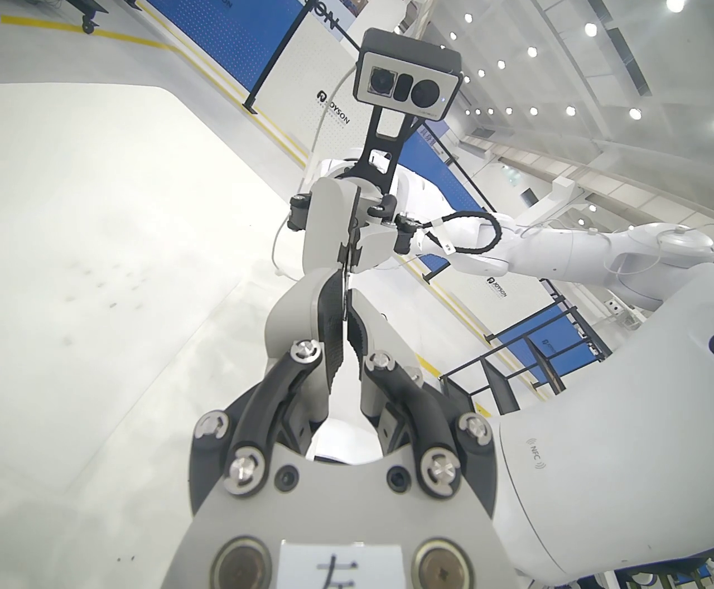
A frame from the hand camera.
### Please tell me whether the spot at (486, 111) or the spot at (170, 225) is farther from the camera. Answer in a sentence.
The spot at (486, 111) is further.

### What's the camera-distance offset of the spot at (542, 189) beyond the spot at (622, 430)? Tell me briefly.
Looks like 5.311 m.

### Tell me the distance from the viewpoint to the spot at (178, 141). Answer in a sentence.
I'd say 0.473 m.

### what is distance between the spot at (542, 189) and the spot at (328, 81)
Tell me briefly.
Around 5.355 m, point to point.

